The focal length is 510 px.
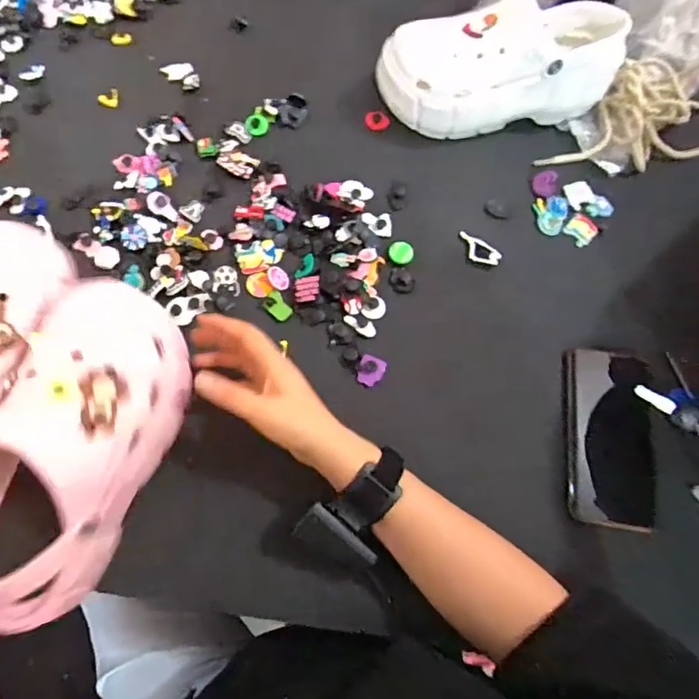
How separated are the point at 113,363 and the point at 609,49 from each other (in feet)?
1.897

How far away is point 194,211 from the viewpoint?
0.522m

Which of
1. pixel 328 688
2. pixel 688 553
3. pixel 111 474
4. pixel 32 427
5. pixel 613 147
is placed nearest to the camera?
pixel 32 427

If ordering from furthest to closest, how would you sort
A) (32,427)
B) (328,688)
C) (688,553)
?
(688,553), (328,688), (32,427)

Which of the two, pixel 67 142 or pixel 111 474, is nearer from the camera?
pixel 111 474

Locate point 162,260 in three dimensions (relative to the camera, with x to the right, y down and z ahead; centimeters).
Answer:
(-18.8, -8.8, 49.4)

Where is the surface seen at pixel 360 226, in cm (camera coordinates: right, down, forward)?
(0.9, -12.8, 53.8)

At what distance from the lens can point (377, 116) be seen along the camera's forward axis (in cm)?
58.4

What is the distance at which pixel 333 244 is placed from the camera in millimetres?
517

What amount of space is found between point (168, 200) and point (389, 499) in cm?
37.2

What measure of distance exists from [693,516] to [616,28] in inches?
18.80

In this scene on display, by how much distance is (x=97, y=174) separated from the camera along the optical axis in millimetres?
533

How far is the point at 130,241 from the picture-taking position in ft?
1.622

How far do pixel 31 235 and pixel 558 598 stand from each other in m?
0.509

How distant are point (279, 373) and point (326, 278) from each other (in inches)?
5.27

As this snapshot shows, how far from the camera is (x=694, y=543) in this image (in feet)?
1.618

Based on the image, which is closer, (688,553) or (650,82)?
(688,553)

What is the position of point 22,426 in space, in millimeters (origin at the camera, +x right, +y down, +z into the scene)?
(-216, 51, 315)

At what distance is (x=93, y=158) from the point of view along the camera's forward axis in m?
0.540

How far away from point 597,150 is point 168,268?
18.72 inches

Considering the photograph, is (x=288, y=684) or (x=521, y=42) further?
(x=521, y=42)

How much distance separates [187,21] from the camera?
0.622 metres

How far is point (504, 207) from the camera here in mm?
558
